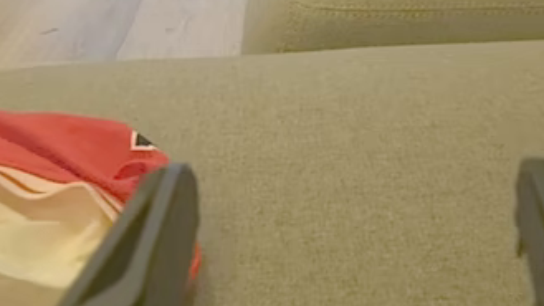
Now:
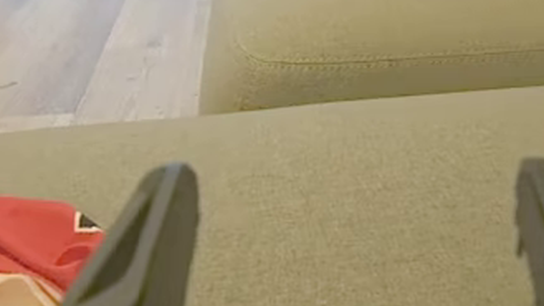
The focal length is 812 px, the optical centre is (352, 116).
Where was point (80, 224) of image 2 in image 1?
[136, 142]
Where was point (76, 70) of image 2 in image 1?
[116, 18]
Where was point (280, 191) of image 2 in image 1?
[328, 124]
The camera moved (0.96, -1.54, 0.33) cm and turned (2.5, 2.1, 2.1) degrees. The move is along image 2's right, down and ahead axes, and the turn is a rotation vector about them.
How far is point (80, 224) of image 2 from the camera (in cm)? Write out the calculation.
Match in image 1: (136, 142)
Lens distortion: small
Without the rotation = (136, 142) rotated by (-2.5, -2.1, -2.1) degrees = (105, 187)
Parallax in y = 187 − 224 = -37 px
Pixels from centre = 187 − 116 = 71 px
Depth = (focal length × move down − pixels from centre × move ahead) / parallax = (812 × (-1.54) − 71 × 0.33) / (-37) = (-1250.48 − 23.43) / (-37) = -1273.91 / (-37) = 34.4 cm
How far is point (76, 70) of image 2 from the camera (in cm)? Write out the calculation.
Match in image 1: (116, 18)
Lens distortion: small
Without the rotation = (116, 18) rotated by (-2.5, -2.1, -2.1) degrees = (82, 62)
Parallax in y = 62 − 70 = -8 px, too small to triangulate
Depth ≈ 162.0 cm
